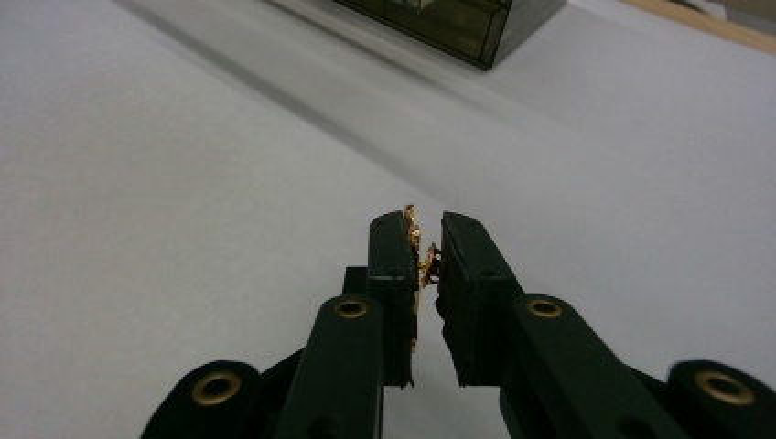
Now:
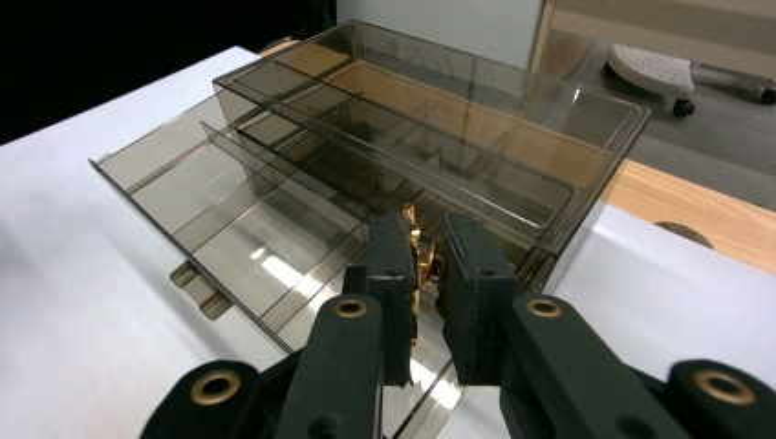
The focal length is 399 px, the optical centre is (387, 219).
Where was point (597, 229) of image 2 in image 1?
[572, 1]
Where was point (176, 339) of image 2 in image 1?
[152, 39]
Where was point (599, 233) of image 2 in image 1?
[574, 4]
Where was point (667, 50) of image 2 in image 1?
out of view
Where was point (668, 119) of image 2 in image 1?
hidden
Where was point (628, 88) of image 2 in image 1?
hidden
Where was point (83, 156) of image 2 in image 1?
out of view
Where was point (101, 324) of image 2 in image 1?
[61, 25]
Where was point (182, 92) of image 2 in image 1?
out of view
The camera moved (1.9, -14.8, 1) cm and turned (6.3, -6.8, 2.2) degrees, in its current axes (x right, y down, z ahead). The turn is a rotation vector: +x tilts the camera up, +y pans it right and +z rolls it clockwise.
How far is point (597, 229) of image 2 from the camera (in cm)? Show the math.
In image 1: (572, 1)
Lens distortion: small
Corrected for the turn = (572, 1) rotated by (-6.3, 6.8, -2.2) degrees = (613, 36)
Shift in y = 36 - 229 = -193 px
Pixels from centre = 36 - 219 = -183 px
Depth = (focal length · move down - pixels from centre · move ahead) / shift = (399 · (-14.8) - (-183) · 1) / (-193) = (-5905.2 - (-183)) / (-193) = -5722.2 / (-193) = 29.6 cm
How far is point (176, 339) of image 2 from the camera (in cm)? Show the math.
In image 1: (152, 39)
Lens distortion: small
Corrected for the turn = (152, 39) rotated by (-6.3, 6.8, -2.2) degrees = (214, 105)
Shift in y = 105 - 339 = -234 px
Pixels from centre = 105 - 219 = -114 px
Depth = (focal length · move down - pixels from centre · move ahead) / shift = (399 · (-14.8) - (-114) · 1) / (-234) = (-5905.2 - (-114)) / (-234) = -5791.2 / (-234) = 24.7 cm
